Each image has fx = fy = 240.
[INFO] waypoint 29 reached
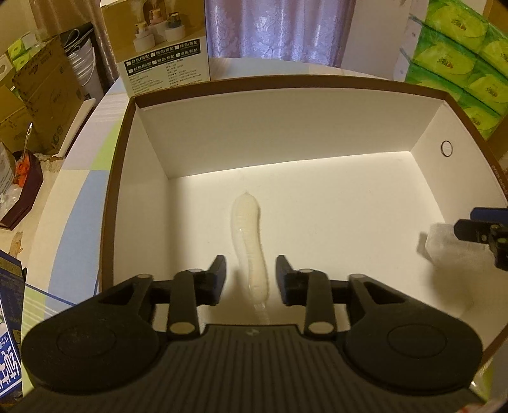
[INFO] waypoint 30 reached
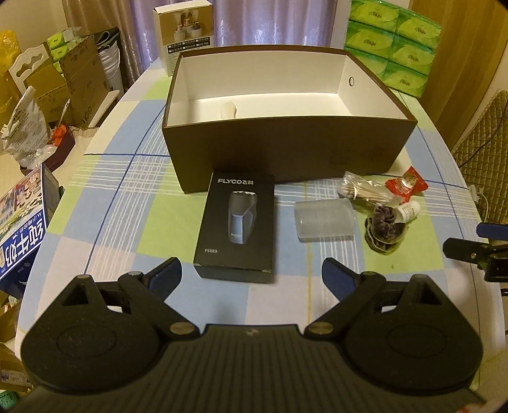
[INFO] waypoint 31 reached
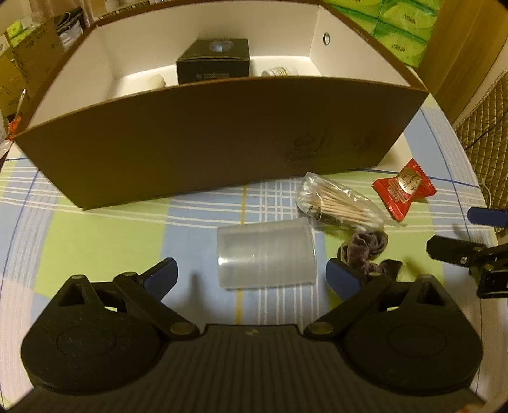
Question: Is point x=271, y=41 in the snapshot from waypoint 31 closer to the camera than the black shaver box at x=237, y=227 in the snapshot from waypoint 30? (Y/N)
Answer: N

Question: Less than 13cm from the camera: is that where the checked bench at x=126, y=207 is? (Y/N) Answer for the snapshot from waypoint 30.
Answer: N

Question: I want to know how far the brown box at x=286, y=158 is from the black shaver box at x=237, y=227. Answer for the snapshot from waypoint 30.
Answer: 11.3cm

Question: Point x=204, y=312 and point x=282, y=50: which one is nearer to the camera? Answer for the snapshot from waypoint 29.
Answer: point x=204, y=312

